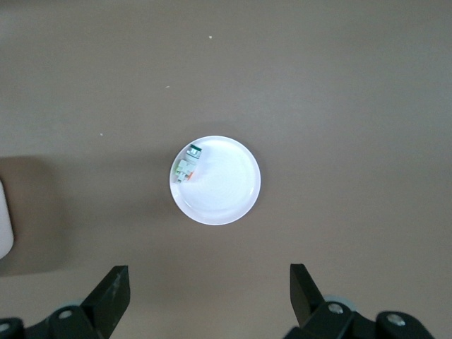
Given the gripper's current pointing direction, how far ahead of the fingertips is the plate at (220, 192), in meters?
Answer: 0.409 m.
